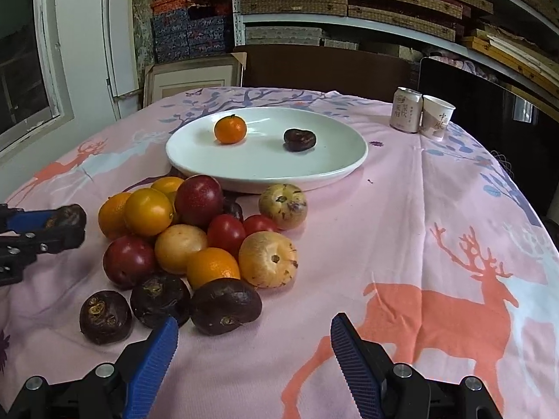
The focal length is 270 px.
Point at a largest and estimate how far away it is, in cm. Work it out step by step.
Pixel: (226, 306)
Opposite edges: (191, 319), (255, 291)
Apparent span = √((255 - 191)² + (319 - 291)²) = 70 px
Actual span ≈ 4.0 cm
Distance from the camera = focal length · actual span / apparent span = 270 · 4.0 / 70 = 15.4 cm
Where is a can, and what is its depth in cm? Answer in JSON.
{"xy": [405, 109], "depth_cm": 41.5}
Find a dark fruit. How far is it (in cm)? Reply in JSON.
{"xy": [69, 215], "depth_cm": 17.2}
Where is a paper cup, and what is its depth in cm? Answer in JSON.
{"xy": [438, 117], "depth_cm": 38.4}
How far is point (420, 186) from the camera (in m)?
0.28
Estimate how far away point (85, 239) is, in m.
0.23
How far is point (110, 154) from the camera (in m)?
0.38
